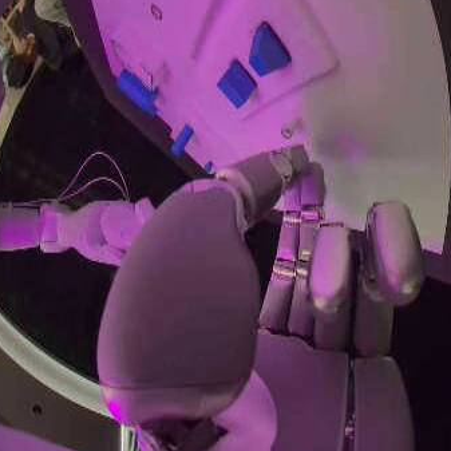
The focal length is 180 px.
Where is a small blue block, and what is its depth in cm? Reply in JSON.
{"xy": [236, 83], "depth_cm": 10.7}
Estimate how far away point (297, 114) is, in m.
0.123
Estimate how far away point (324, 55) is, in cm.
7.3
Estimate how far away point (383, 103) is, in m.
0.075
